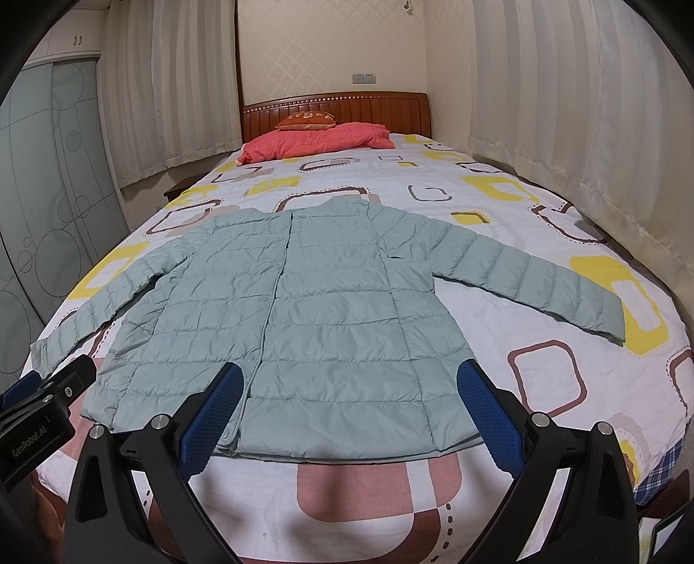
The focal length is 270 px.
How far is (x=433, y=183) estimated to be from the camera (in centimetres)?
74.3

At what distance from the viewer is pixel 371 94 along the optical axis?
59.61 inches

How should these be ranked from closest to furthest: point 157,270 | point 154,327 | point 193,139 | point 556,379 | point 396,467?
point 396,467 < point 556,379 < point 154,327 < point 157,270 < point 193,139

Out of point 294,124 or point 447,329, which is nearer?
point 447,329

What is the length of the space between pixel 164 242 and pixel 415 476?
706mm

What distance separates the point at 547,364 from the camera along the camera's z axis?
23.7 cm

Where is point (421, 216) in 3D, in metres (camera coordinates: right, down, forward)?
(0.139, -0.148, 0.502)

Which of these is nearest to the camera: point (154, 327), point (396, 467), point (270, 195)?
point (396, 467)

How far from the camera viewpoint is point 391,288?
0.34 metres

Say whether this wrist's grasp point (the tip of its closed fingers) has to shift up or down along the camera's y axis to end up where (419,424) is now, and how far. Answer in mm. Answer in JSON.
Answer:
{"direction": "down", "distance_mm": 71}

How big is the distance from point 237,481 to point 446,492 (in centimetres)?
16.5

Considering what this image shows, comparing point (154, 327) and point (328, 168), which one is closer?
point (154, 327)

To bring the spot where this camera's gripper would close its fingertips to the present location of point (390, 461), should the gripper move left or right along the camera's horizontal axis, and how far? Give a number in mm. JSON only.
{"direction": "right", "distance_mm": 29}

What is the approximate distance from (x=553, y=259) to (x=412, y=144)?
1.33 m

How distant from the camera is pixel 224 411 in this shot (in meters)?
0.08

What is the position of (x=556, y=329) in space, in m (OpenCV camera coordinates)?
(0.272, 0.050, 0.274)

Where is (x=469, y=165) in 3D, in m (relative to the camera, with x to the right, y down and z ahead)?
(0.498, -0.534, 0.961)

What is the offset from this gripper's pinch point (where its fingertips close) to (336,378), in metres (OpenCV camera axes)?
(-0.015, 0.043, 0.107)

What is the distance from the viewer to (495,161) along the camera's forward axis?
3.058 feet

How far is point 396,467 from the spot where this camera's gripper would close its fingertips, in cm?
11.4

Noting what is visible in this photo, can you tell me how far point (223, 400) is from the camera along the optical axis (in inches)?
3.36

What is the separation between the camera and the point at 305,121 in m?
1.32

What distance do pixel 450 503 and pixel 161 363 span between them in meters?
0.32

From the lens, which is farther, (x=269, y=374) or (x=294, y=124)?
(x=294, y=124)

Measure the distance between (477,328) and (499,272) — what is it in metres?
0.12

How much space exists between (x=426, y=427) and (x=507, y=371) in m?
0.12

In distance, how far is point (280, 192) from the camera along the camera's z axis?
74.4 centimetres
